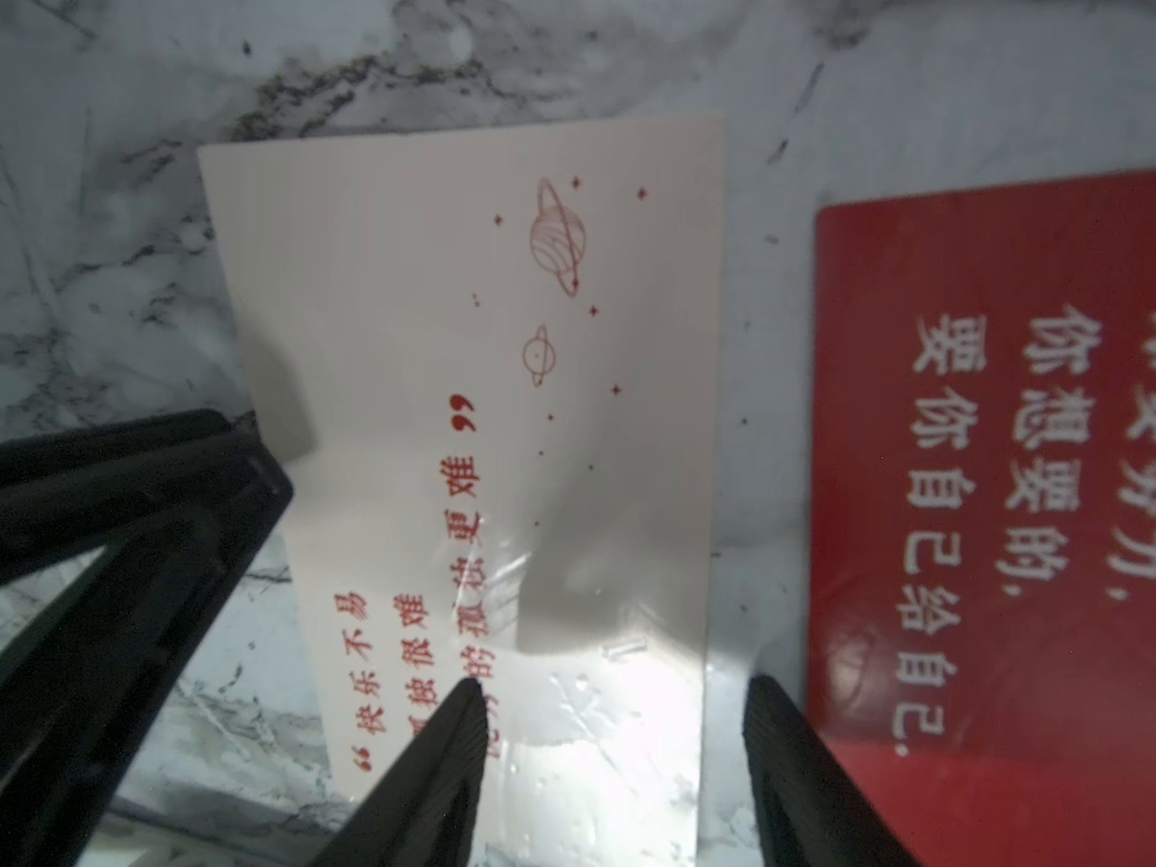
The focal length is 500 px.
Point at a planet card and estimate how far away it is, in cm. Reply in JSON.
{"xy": [478, 369], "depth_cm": 9.4}
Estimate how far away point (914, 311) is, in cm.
7.5
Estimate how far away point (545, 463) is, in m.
0.10
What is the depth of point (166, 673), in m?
0.08
